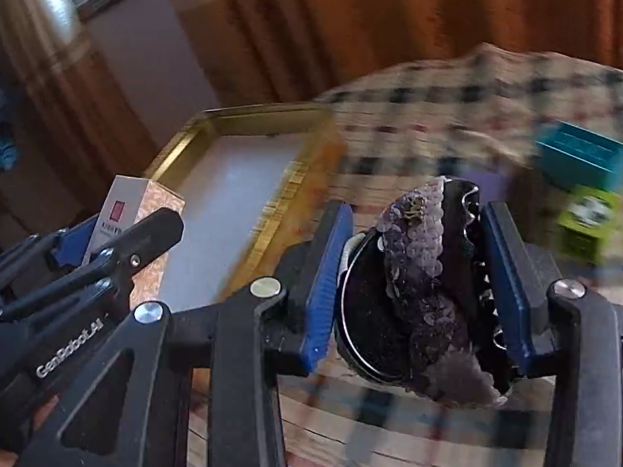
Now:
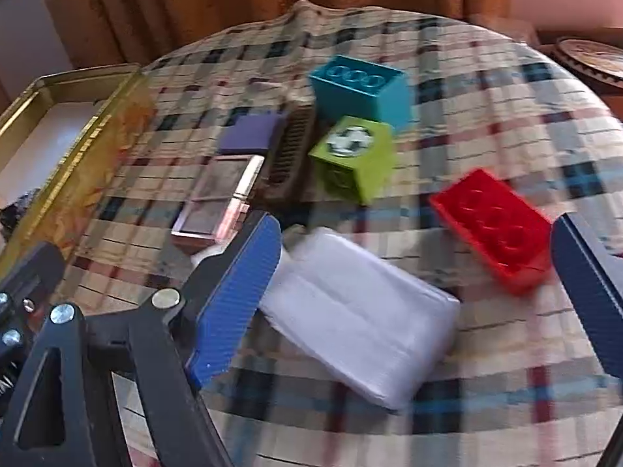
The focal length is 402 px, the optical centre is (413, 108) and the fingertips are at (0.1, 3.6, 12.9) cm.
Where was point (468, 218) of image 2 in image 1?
out of view
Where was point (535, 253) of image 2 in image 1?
out of view
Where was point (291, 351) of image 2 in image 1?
[544, 390]
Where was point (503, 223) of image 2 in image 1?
out of view
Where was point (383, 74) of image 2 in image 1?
[609, 146]
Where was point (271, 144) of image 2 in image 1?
[505, 205]
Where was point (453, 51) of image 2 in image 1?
out of view
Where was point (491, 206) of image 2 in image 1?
out of view
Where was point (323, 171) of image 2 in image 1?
[565, 236]
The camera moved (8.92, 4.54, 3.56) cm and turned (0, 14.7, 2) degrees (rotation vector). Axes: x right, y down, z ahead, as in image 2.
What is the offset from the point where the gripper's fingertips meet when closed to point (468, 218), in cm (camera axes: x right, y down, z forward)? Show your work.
In image 1: out of view, so can't triangulate
Depth: about 18.2 cm
Right of the camera: about 2.5 cm
Down from the camera: about 5.2 cm
Offset = (right, down, depth) - fingertips = (2.5, 5.2, 18.2) - (0.1, 3.6, 12.9) = (2.4, 1.6, 5.3) cm
Between the fingers? no
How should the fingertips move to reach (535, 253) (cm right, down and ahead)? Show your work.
In image 1: out of view, so can't triangulate
Depth: about 15.3 cm
Right of the camera: about 5.1 cm
Down from the camera: about 6.0 cm
Offset = (right, down, depth) - fingertips = (5.1, 6.0, 15.3) - (0.1, 3.6, 12.9) = (5.0, 2.4, 2.4) cm
Between the fingers? no
